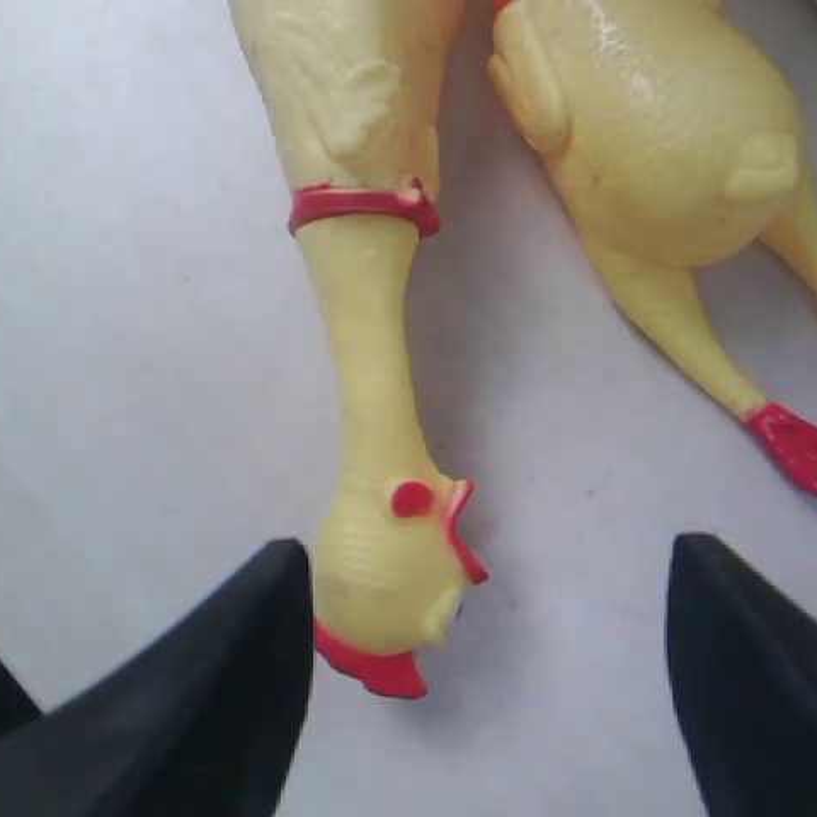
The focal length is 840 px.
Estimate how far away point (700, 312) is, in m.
0.325
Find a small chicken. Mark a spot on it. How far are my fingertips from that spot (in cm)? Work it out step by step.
Where the fingertips would meet: at (487, 595), depth ≈ 12.0 cm
Small chicken: at (661, 123), depth ≈ 27.0 cm
Ahead = object depth − fingertip depth = 27.0 − 12.0 = 15.0 cm
Right of the fingertips ≈ 5.5 cm
Down from the fingertips ≈ -11.2 cm
Total distance = √(ahead² + right² + down²) = √(15.0² + 5.5² + (-11.2)²) = 19.5 cm
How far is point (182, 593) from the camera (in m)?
0.313
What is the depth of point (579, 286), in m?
0.337
